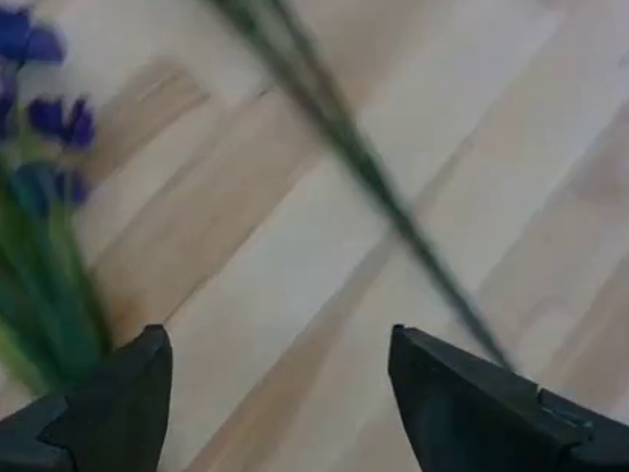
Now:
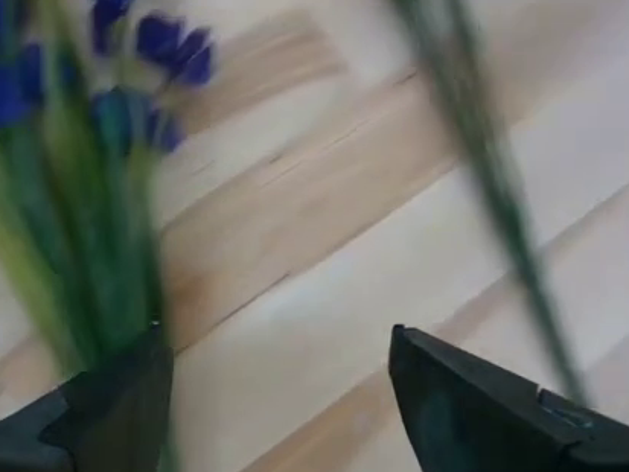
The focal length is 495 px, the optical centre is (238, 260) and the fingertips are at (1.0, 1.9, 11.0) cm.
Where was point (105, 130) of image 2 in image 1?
[23, 200]
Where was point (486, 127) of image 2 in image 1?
[340, 113]
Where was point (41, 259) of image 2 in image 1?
out of view
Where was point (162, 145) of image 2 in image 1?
[73, 199]
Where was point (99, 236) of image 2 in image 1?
[39, 285]
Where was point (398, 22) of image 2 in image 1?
[248, 48]
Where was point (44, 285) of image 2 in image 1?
[7, 336]
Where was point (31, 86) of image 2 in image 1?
out of view
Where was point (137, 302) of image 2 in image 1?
[87, 331]
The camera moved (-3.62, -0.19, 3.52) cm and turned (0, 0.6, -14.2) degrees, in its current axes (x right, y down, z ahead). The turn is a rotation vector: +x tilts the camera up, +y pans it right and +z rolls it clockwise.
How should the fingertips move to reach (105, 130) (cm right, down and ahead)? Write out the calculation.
Match in image 1: (23, 200)
Lens distortion: small
With the camera's turn undone = (23, 200) rotated by (0, -0.6, 14.2) degrees = (38, 148)
Disparity in x = 38 - 105 = -67 px
Pixels from centre = 38 - 238 = -200 px
Depth = (focal length * move right - pixels from centre * move ahead) / disparity = (495 * (-3.62) - (-200) * 3.52) / (-67) = (-1791.9 - (-704)) / (-67) = -1087.9 / (-67) = 16.2 cm
Right of the camera = (x - centre x) * depth / focal length = (105 - 238) * 16.2 / 495 = -4.4 cm
Down from the camera = (y - centre y) * depth / focal length = (130 - 260) * 16.2 / 495 = -4.3 cm
Offset = (right, down, depth) - fingertips = (-4.4, -4.3, 16.2) - (1.0, 1.9, 11.0) = (-5.4, -6.2, 5.2) cm
Would closing now pinch that exact spot? no
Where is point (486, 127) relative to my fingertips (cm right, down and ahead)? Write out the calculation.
Match in image 1: (340, 113)
Lens distortion: small
With the camera's turn undone = (340, 113) rotated by (0, -0.6, 14.2) degrees = (367, 142)
Disparity in x = 367 - 486 = -119 px
Pixels from centre = 367 - 238 = 129 px
Depth = (focal length * move right - pixels from centre * move ahead) / disparity = (495 * (-3.62) - 129 * 3.52) / (-119) = (-1791.9 - 454.08) / (-119) = -2245.98 / (-119) = 18.9 cm
Right of the camera = (x - centre x) * depth / focal length = (486 - 238) * 18.9 / 495 = 9.5 cm
Down from the camera = (y - centre y) * depth / focal length = (127 - 260) * 18.9 / 495 = -5.1 cm
Offset = (right, down, depth) - fingertips = (9.5, -5.1, 18.9) - (1.0, 1.9, 11.0) = (8.5, -7.0, 7.9) cm
Would closing now pinch that exact spot? no
